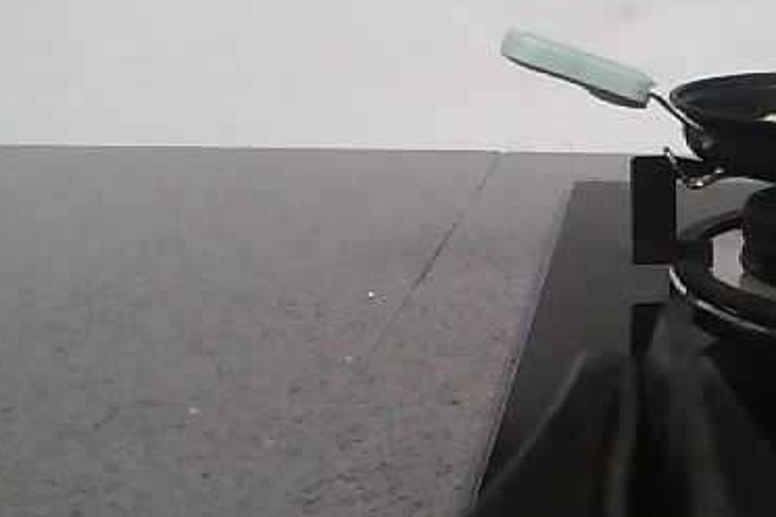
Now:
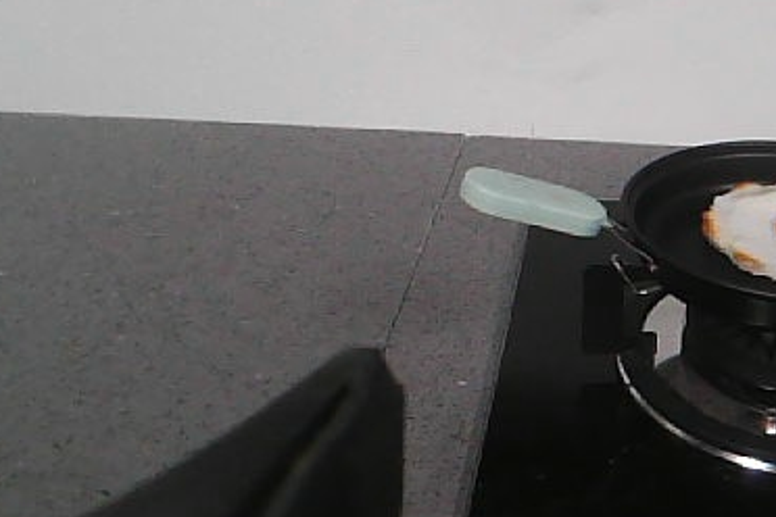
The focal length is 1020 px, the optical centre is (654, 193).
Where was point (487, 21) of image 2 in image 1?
[522, 30]
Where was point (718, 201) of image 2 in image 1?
[774, 114]
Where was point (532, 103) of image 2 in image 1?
[569, 116]
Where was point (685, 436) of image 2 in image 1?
[750, 326]
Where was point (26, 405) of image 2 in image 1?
[26, 323]
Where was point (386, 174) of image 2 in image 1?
[420, 176]
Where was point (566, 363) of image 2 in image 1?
[615, 286]
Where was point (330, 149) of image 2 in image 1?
[363, 162]
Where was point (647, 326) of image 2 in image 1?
[702, 248]
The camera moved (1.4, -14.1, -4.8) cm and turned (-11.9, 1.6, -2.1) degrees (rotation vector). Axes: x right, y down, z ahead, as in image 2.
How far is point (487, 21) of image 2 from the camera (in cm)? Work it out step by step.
Match in image 1: (522, 30)
Lens distortion: small
Without the rotation = (522, 30) rotated by (11.9, -1.6, 2.1) degrees = (495, -205)
Disparity in y = -205 − 21 = -226 px
Pixels from centre = -205 − 193 = -398 px
Depth = (focal length × move down − pixels from centre × move ahead) ÷ disparity = (1020 × (-14.1) − (-398) × (-4.8)) ÷ (-226) = (-14382 − 1910.4) ÷ (-226) = -16292.4 ÷ (-226) = 72.1 cm
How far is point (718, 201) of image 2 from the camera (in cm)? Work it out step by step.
Match in image 1: (774, 114)
Lens distortion: small
Without the rotation = (774, 114) rotated by (11.9, -1.6, 2.1) degrees = (756, -101)
Disparity in y = -101 − 201 = -302 px
Pixels from centre = -101 − 193 = -294 px
Depth = (focal length × move down − pixels from centre × move ahead) ÷ disparity = (1020 × (-14.1) − (-294) × (-4.8)) ÷ (-302) = (-14382 − 1411.2) ÷ (-302) = -15793.2 ÷ (-302) = 52.3 cm
